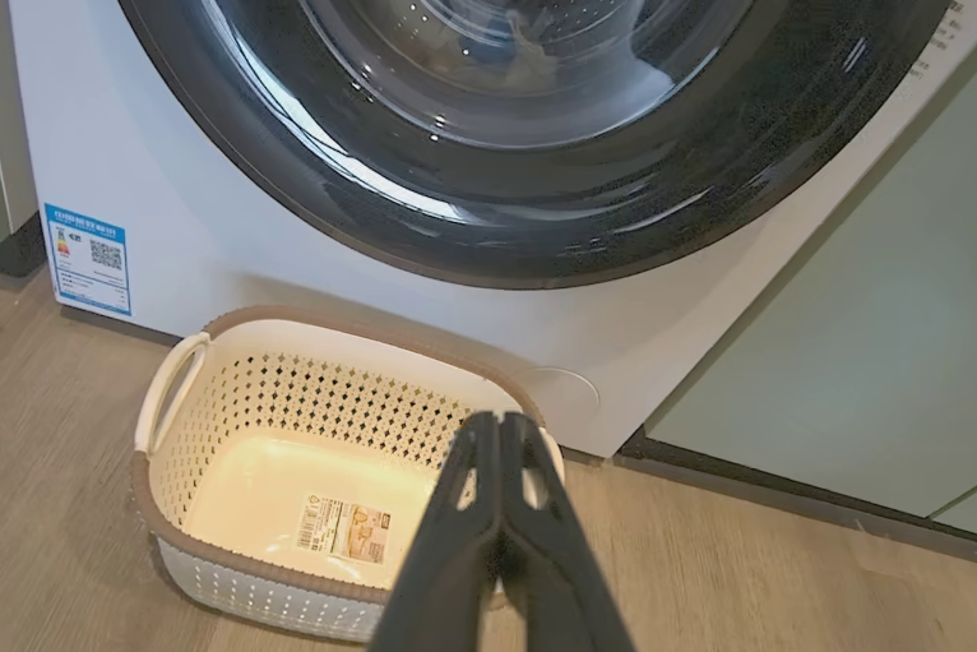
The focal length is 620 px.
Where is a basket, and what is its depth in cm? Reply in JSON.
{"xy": [302, 412], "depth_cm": 59.9}
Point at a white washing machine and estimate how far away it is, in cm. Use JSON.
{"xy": [489, 123], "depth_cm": 45.5}
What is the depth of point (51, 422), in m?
0.550
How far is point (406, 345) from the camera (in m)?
0.564
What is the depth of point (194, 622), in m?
0.479
